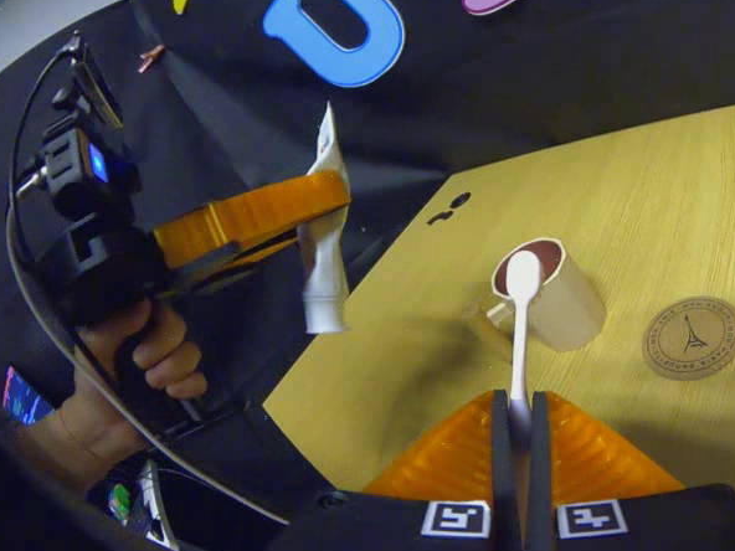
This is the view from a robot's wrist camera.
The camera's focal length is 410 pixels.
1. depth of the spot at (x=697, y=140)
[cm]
38.2 cm
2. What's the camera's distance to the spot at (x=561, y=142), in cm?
63.3 cm
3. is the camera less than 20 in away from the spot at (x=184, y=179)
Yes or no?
No
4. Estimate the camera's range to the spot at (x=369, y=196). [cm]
102.1 cm
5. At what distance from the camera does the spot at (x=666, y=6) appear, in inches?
11.5 in
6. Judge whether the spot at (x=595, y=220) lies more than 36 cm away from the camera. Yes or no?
Yes
